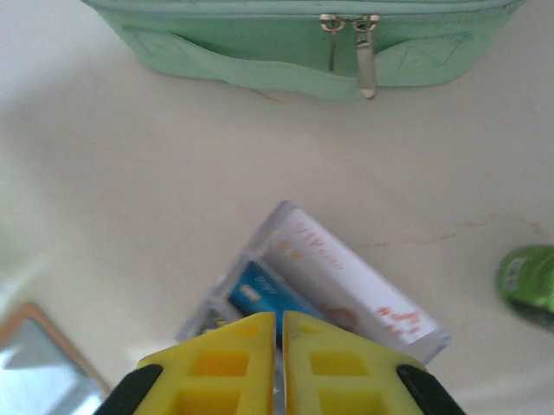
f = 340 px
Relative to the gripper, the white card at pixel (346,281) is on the right.
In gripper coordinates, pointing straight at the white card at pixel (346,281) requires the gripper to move down.
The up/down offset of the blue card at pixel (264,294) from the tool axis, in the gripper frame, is 52 millimeters down.
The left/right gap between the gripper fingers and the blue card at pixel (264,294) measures 8 millimeters to the left.
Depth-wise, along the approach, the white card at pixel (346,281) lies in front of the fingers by 65 millimeters.
